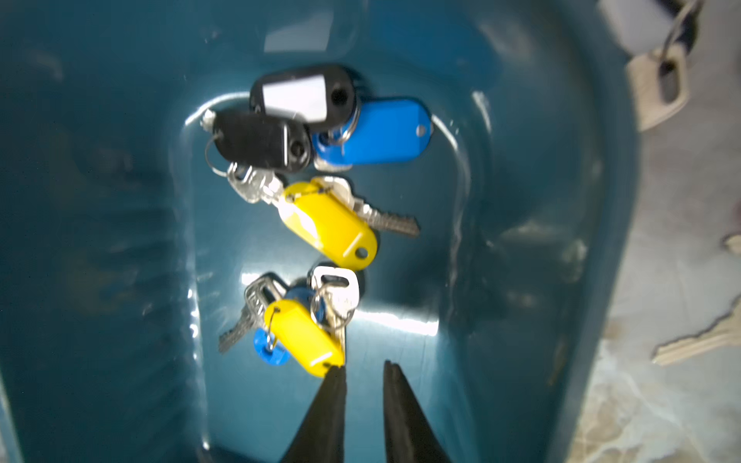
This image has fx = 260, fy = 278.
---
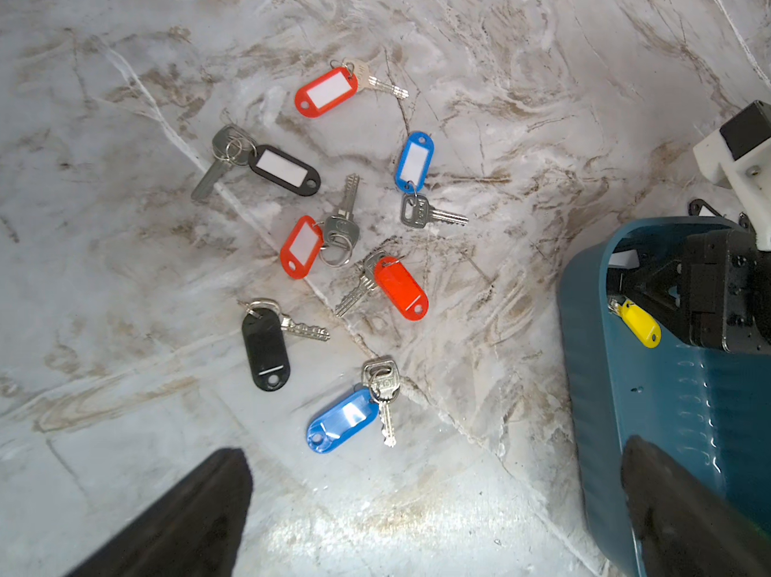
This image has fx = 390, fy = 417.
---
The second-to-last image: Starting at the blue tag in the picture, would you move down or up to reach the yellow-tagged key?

down

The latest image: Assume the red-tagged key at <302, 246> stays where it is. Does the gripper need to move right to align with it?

Nope.

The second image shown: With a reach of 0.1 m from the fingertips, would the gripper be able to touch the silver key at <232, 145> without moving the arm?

Nope.

